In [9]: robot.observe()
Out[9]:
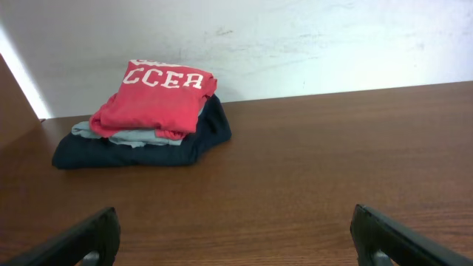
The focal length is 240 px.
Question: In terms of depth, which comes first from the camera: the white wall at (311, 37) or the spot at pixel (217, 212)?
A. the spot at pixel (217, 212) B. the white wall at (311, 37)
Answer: A

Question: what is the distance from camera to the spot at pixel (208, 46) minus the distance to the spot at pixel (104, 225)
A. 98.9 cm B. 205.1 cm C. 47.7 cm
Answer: C

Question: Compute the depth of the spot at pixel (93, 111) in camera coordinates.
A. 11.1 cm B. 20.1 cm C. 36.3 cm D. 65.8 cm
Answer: D

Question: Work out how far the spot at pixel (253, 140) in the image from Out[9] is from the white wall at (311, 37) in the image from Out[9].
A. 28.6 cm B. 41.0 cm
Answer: A

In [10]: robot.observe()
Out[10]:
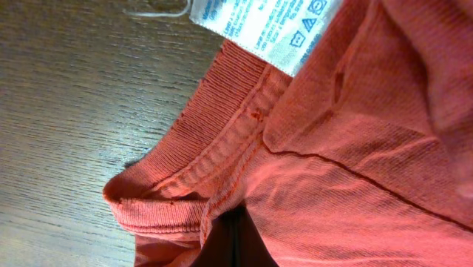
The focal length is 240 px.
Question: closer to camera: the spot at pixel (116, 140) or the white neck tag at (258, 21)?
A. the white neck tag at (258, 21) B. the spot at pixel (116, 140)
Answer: A

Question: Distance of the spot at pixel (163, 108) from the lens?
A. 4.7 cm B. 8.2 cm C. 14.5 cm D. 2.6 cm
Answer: B

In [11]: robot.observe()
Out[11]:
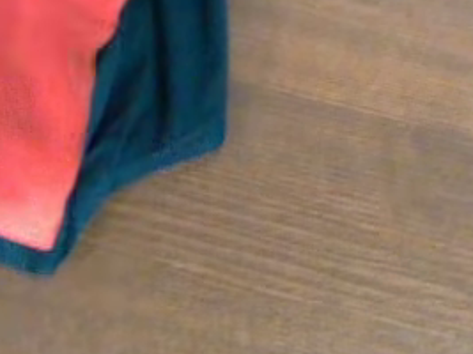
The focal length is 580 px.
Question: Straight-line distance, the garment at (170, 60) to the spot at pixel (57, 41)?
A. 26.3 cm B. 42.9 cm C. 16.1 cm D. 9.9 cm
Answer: D

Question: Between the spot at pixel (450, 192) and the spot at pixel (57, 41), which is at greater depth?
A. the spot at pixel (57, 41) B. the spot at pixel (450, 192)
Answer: B

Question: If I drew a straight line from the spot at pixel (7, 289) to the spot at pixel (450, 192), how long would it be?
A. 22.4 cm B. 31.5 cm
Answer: A

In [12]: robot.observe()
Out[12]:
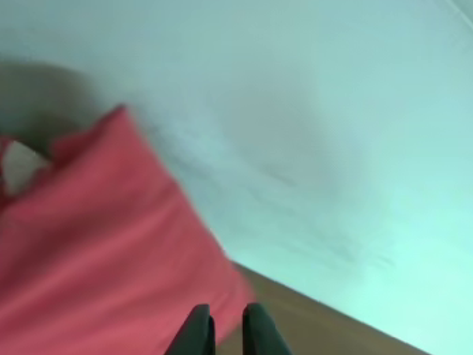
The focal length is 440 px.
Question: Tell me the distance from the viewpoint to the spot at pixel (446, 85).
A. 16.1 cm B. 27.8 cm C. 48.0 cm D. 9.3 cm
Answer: B

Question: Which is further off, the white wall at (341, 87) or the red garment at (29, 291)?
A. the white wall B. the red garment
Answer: A

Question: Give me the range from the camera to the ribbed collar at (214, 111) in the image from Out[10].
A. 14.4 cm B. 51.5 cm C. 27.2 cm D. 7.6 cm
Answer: D

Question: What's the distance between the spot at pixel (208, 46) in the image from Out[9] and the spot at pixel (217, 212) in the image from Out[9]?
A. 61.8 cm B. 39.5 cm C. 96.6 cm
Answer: B

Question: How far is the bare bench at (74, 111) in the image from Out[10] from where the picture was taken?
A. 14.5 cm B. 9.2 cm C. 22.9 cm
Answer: B

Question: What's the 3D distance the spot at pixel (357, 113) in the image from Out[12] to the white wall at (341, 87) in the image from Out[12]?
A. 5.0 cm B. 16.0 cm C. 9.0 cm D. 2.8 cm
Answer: D

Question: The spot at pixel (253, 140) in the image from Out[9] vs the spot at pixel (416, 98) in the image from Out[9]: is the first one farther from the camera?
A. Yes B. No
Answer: B

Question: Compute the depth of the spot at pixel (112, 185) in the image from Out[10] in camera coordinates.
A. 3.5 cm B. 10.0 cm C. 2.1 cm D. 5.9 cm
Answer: B

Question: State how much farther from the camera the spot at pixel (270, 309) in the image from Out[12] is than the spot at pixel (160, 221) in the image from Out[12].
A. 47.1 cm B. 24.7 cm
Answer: B

